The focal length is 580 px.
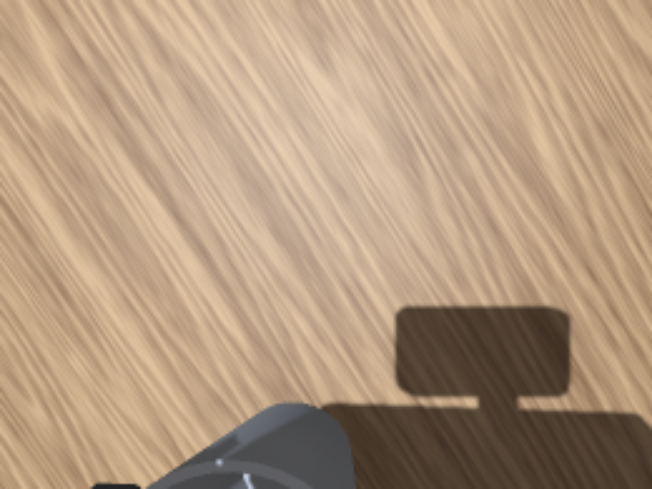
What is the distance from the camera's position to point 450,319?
0.728 ft

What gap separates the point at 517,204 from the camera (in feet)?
0.719

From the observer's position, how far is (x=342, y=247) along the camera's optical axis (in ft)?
0.744

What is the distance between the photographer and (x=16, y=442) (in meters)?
0.242

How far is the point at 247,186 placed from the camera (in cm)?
23.1

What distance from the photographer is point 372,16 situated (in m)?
0.226

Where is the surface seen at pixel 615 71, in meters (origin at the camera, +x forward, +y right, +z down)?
(0.215, 0.108, -0.064)

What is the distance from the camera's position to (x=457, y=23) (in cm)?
22.2

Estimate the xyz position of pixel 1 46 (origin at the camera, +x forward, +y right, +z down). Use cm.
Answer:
(24.2, -12.2, -7.4)

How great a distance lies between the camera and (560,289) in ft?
0.712

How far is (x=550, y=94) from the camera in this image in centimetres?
21.8
